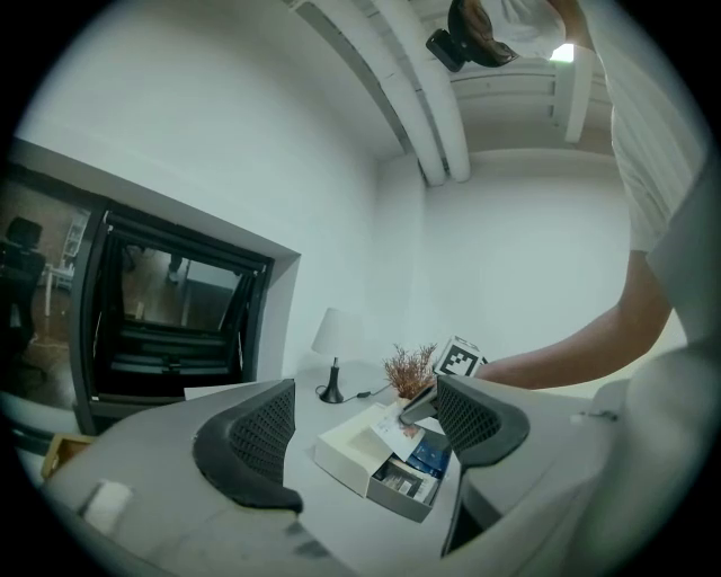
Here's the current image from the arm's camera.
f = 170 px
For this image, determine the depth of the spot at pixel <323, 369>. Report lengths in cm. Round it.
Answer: 90 centimeters
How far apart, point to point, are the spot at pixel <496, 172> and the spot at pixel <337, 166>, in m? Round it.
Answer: 1.26 meters
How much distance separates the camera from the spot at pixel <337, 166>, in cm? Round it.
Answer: 97 centimeters
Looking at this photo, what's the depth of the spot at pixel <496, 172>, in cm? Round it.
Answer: 101 centimeters
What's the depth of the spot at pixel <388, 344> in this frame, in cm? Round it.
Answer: 108 centimeters
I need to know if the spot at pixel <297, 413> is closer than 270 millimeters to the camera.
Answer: no
